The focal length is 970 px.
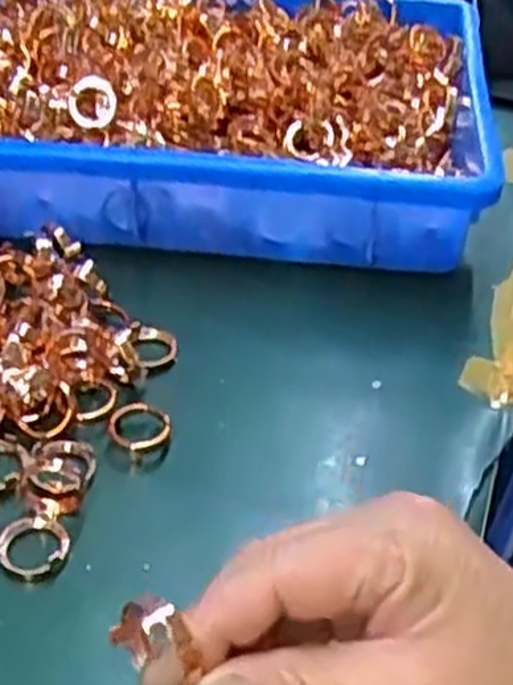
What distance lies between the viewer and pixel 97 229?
1.686ft

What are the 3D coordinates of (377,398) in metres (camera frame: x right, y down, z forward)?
(0.056, 0.026, 0.453)

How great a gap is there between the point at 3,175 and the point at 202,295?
0.118 metres

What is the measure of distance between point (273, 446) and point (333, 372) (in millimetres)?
59

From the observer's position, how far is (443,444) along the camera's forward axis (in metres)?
0.432

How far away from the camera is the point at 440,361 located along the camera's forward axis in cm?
48.0

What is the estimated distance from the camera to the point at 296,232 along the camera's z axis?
0.506 metres

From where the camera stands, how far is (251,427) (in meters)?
0.437

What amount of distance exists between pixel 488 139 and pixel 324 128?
0.105 meters

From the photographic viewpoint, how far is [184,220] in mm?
509

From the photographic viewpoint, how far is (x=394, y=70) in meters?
0.585

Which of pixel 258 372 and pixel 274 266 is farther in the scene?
pixel 274 266

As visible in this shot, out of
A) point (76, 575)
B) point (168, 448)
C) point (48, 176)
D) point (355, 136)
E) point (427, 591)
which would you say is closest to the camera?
point (427, 591)

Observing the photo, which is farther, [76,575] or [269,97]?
[269,97]

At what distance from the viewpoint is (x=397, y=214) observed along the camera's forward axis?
487mm

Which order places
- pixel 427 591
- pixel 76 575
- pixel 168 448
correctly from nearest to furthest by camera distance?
pixel 427 591, pixel 76 575, pixel 168 448

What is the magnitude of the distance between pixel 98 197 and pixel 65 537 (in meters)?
0.194

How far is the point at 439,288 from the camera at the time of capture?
0.528 meters

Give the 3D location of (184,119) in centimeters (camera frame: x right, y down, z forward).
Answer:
(-4.1, -12.6, 56.3)

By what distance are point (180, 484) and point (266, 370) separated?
0.267 feet

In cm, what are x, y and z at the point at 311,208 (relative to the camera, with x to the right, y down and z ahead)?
(2.7, -6.6, 49.1)

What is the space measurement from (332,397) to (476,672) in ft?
0.744

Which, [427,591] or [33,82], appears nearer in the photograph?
[427,591]
